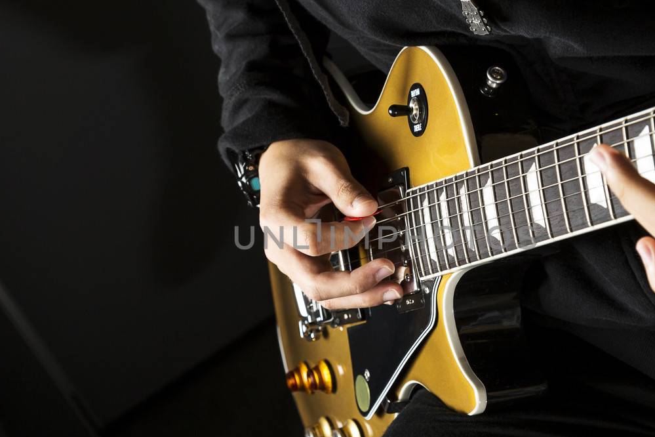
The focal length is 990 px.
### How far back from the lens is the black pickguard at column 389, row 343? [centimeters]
65 cm.

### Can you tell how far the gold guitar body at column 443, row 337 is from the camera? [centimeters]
60 cm.

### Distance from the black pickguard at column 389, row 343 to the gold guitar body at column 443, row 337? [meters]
0.06 m.

